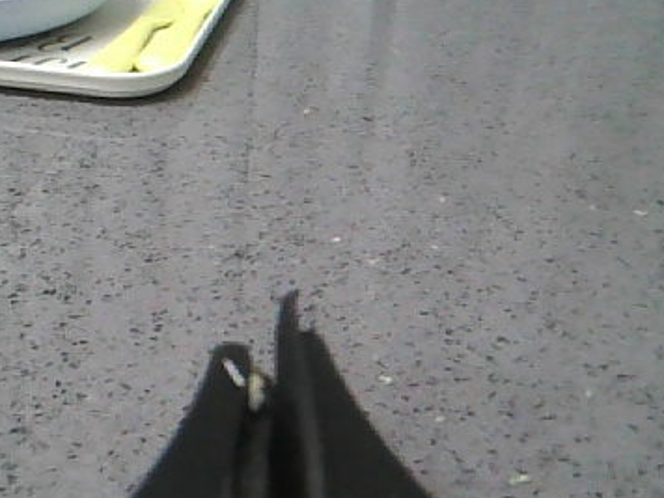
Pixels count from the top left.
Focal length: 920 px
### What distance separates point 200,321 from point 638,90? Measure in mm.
Roughly 296 millimetres.

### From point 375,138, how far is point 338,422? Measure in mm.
My estimate is 307 millimetres.

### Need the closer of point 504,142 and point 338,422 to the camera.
Point 338,422, by the look of it.

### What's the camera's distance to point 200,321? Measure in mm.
It's roughly 268 millimetres from the lens.

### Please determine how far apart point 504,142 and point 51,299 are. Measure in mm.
213 millimetres

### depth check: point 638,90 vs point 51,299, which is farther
Point 638,90 is farther.

